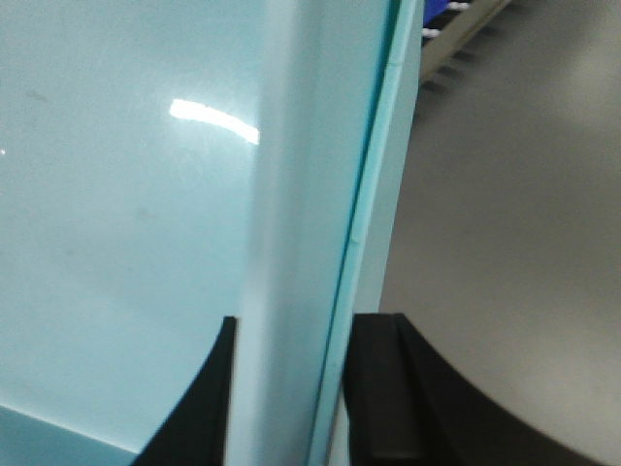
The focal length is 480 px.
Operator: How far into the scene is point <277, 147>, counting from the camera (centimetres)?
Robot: 8.0 cm.
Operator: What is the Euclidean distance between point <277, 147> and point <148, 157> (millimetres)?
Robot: 122 mm.
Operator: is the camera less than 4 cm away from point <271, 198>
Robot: No.
